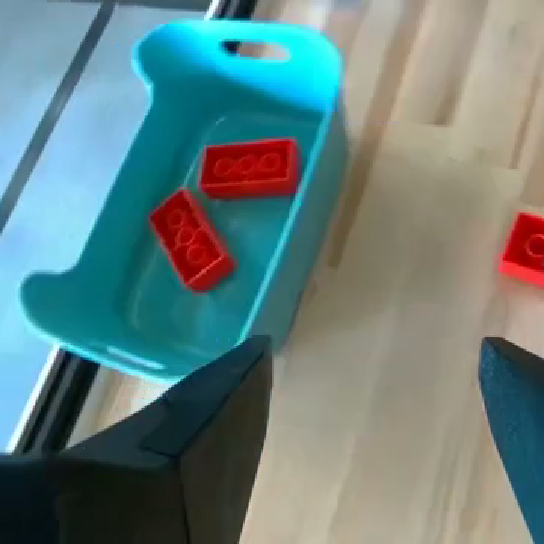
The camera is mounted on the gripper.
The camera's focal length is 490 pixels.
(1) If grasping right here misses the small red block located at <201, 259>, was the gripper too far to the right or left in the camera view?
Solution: Right.
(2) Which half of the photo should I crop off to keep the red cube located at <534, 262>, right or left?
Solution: Left.
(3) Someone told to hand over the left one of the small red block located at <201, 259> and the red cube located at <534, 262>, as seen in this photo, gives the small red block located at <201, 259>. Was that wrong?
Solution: No.
